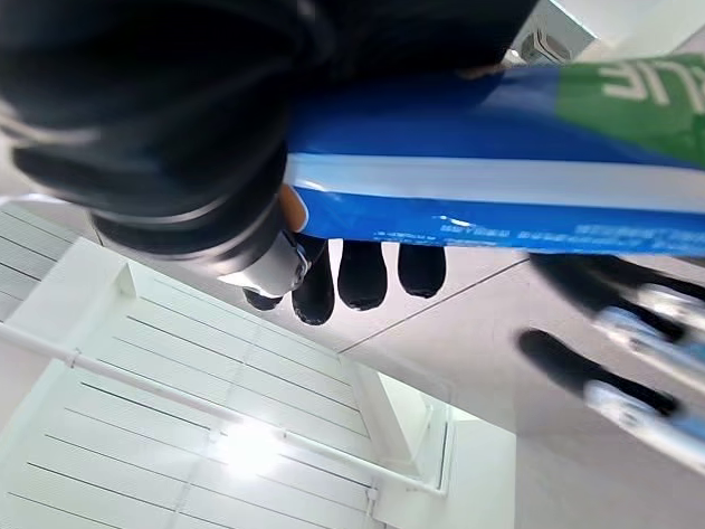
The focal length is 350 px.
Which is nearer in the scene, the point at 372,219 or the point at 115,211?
the point at 115,211

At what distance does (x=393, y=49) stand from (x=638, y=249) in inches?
2.77

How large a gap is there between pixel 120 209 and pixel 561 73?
88 mm

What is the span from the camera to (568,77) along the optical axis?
0.240ft

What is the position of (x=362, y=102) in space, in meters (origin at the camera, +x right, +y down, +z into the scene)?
(0.002, -0.034, 0.077)

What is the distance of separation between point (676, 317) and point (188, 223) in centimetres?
27.2

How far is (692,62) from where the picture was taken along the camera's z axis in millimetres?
73

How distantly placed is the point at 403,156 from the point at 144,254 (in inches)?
2.28

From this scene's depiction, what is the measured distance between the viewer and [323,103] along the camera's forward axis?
7.9 centimetres

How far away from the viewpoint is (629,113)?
0.216 ft

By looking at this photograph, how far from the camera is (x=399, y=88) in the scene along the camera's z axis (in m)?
0.074

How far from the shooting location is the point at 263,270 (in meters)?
0.093

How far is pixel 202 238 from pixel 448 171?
5.2 cm

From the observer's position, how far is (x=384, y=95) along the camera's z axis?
7.5cm

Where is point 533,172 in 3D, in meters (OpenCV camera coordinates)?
(0.034, -0.017, 0.070)

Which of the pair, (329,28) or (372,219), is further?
(372,219)

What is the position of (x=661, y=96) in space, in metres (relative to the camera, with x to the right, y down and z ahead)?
(0.056, -0.030, 0.068)

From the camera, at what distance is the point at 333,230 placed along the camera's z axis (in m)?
0.092

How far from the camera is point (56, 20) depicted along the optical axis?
0.137 feet

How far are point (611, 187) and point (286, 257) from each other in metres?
0.073
